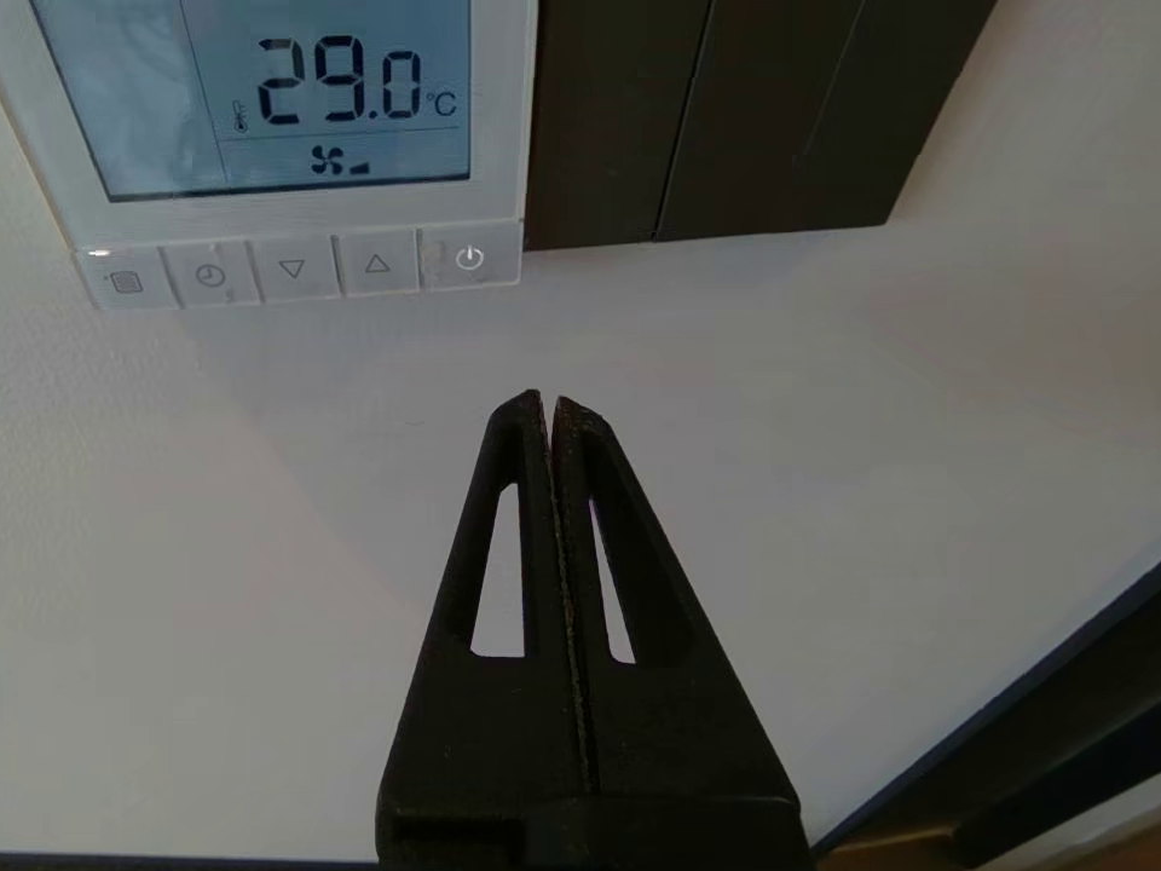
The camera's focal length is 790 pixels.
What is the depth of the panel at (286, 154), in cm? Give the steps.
Real span ≈ 8.2 cm
Edge pixels: (27, 154), (527, 154)
Span in the image = 527 − 27 = 500 px
Distance = focal length × real span / span in the image = 790 × 8.2 / 500 = 13.0 cm
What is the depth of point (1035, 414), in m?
0.250
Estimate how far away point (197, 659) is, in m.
0.280
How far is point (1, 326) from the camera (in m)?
0.168
